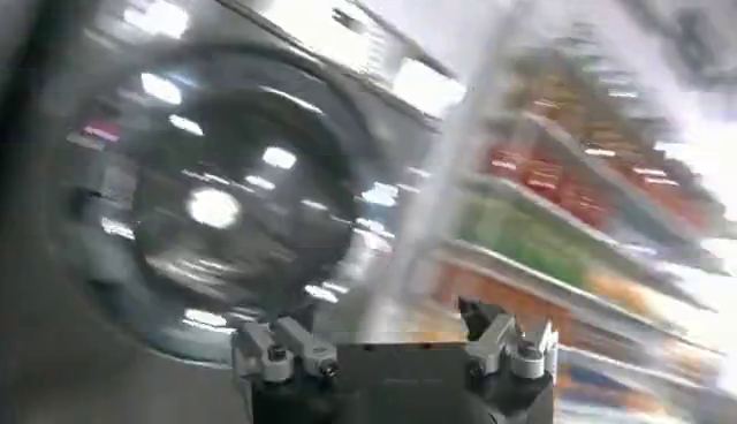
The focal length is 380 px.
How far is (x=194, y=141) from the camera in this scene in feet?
2.212

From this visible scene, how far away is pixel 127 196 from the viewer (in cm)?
64.0

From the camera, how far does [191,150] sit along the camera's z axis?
26.60 inches

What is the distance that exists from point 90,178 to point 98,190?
2.3cm

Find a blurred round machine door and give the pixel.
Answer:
[220, 207]

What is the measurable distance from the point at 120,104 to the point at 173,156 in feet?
0.359

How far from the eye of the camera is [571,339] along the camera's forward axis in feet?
7.327

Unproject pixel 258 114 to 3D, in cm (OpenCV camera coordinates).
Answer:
(-21.6, -19.7, 71.6)

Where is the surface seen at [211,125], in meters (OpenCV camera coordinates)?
(-0.292, -0.170, 0.684)

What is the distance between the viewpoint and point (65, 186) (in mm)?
575

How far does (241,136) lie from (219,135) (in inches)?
1.53

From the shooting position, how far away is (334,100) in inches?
29.45

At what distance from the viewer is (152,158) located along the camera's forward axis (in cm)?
64.7

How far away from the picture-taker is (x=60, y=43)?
0.533 meters
